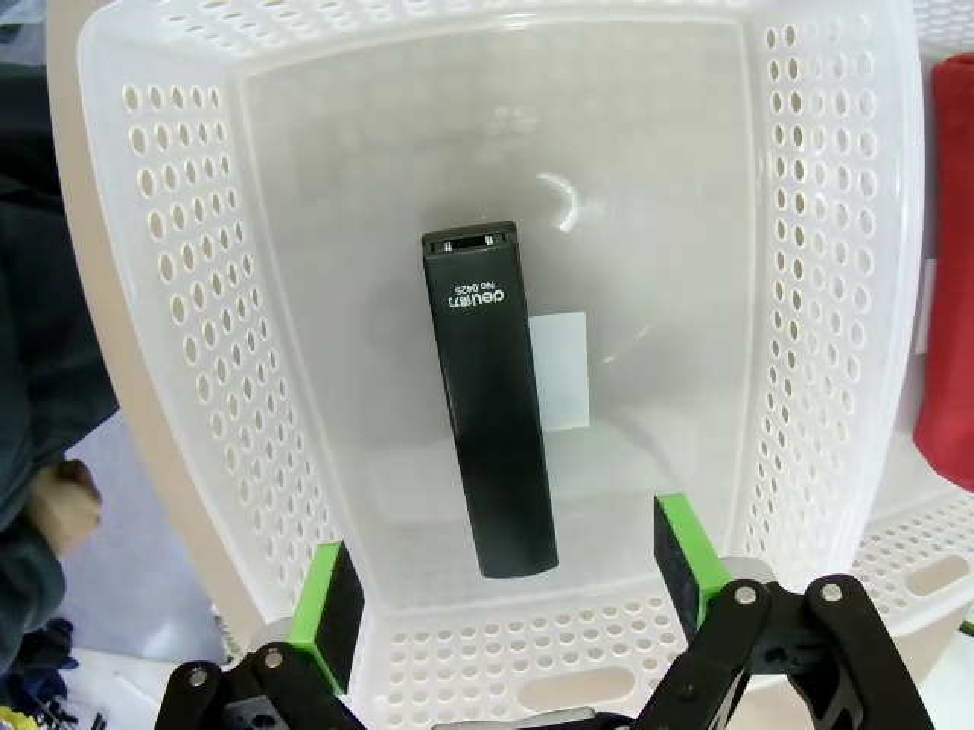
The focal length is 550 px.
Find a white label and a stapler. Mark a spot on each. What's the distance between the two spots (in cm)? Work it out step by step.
White label: pixel (563, 373), depth ≈ 21.1 cm
Stapler: pixel (490, 402), depth ≈ 16.7 cm
Gap across the image ≈ 3.0 cm
Depth gap = 21.1 - 16.7 = 4.4 cm
Straight-line distance = √(gap across the image² + depth gap²) = √(3.0² + 4.4²) = 5.3 cm
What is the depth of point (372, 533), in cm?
24.0
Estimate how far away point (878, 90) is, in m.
0.112
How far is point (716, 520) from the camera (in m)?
0.250
